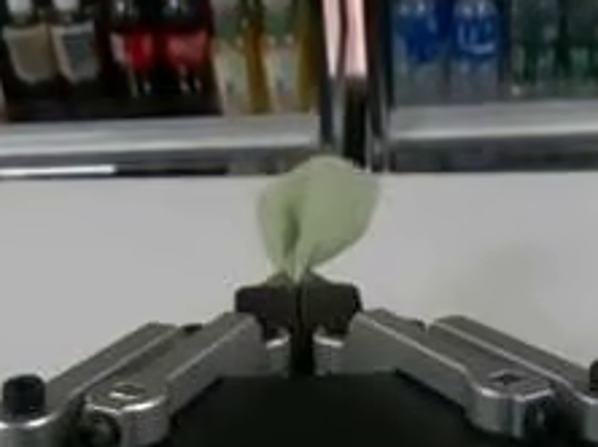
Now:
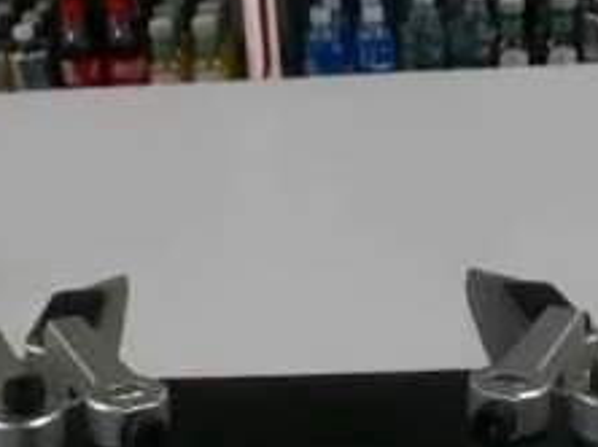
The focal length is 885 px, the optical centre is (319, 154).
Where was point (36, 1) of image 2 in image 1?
out of view
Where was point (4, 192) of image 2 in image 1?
out of view
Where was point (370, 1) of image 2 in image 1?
out of view
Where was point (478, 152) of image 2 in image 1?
out of view
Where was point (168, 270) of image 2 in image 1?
out of view
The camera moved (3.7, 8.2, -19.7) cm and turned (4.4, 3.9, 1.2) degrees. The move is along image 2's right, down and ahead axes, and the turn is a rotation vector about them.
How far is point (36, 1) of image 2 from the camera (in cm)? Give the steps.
Same point in image 1: out of view, so can't triangulate
Depth by eye ≈ 151.5 cm
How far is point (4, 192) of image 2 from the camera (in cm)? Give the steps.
Same point in image 1: out of view, so can't triangulate
Depth by eye ≈ 45.3 cm
